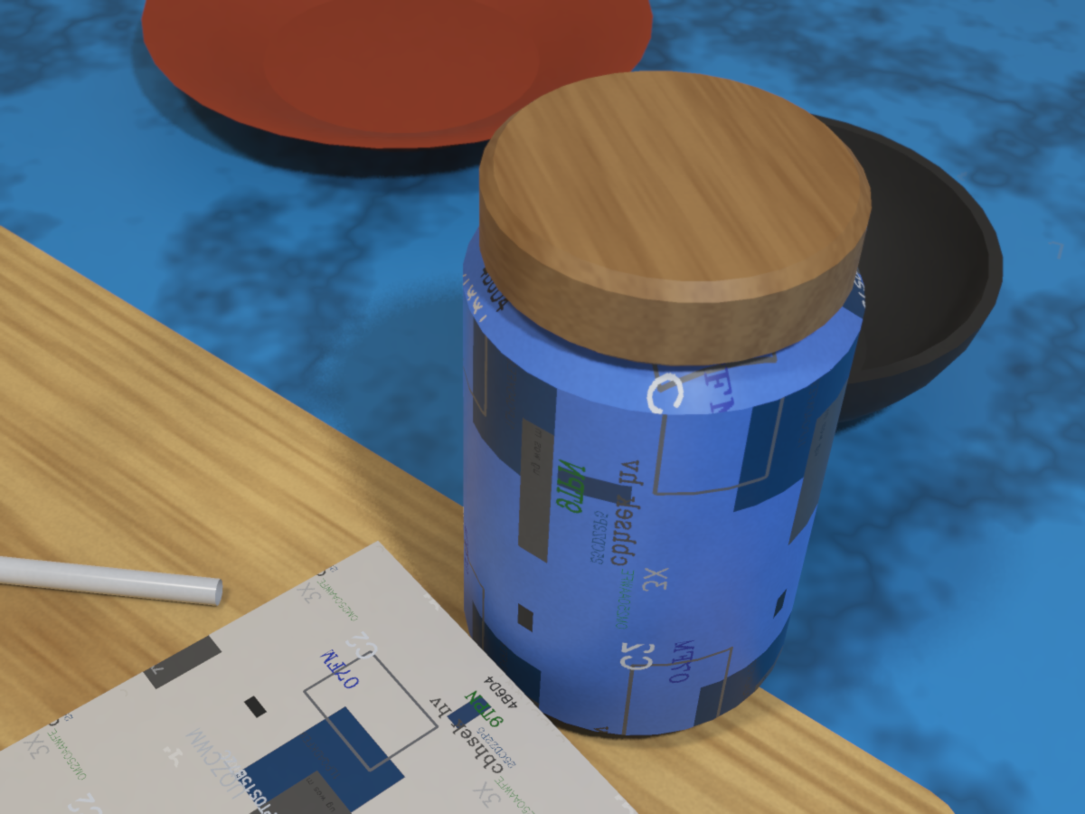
Q1. When you look at this picture and think about how far things are from the camera, which would you say is nearer, pixel (118,505) or pixel (759,440)?
A1. Pixel (759,440).

Q2. dist the jar at (652,389) to pixel (463,622)?
A2. 3.7 in.

Q3. Which is nearer to us in this shot, pixel (8,635) or the jar at (652,389)?
A3. The jar at (652,389).

Q4. Please report the distance between the lens and pixel (0,563).
A4. 11.0 in.

Q5. So how far away from us is pixel (429,34) in this picture?
A5. 17.0 in.

Q6. I want to know how far pixel (8,635) is from pixel (118,505).
A6. 1.4 in.

